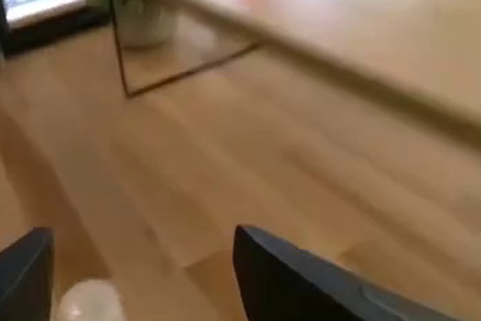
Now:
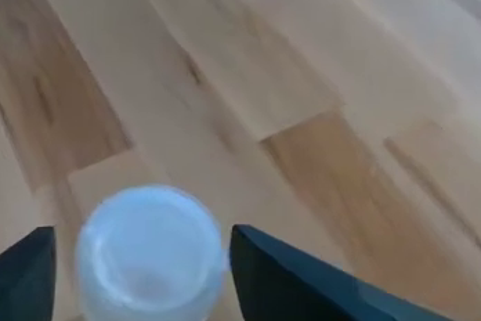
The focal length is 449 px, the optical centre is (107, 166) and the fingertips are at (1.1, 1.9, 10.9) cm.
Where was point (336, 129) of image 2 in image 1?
[229, 259]
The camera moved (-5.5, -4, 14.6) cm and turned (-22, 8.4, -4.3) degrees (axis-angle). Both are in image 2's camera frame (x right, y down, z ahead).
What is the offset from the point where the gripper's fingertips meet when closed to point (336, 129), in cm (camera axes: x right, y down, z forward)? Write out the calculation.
Same point in image 1: (229, 259)
Lens distortion: small
Without the rotation = (229, 259) rotated by (22, -8.4, 4.3) degrees = (159, 90)
Parallax in x = 159 - 336 = -177 px
Pixels from centre = 159 - 107 = 52 px
Depth = (focal length * move right - pixels from centre * move ahead) / parallax = (449 * (-5.5) - 52 * 14.6) / (-177) = (-2469.5 - 759.2) / (-177) = -3228.7 / (-177) = 18.2 cm
Right of the camera = (x - centre x) * depth / focal length = (336 - 107) * 18.2 / 449 = 9.3 cm
Down from the camera = (y - centre y) * depth / focal length = (129 - 166) * 18.2 / 449 = -1.5 cm
From the fingertips = (right, down, depth) - fingertips = (9.3, -1.5, 18.2) - (1.1, 1.9, 10.9) = (8.2, -3.4, 7.3) cm
Is that point where the fingertips would close? no
